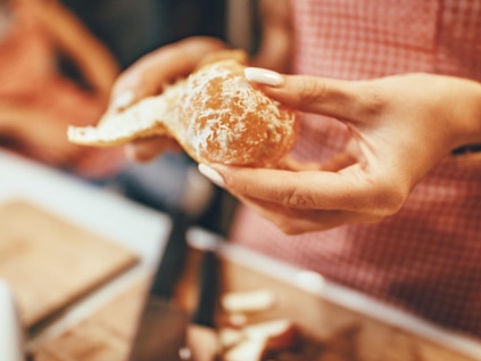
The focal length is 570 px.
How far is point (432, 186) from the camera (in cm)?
42.3
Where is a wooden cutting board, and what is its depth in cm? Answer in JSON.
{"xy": [17, 257], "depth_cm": 47.6}
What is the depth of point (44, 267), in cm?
46.7
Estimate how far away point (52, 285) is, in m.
0.447
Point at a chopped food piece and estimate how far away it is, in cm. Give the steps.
Pixel: (274, 334)
Endpoints: (242, 330), (298, 336)
Span in the image = sqrt((298 - 242)**2 + (336 - 330)**2) = 56 px
Actual span ~ 3.8 cm
Distance = focal length * actual span / span in the image = 570 * 3.8 / 56 = 38.7 cm
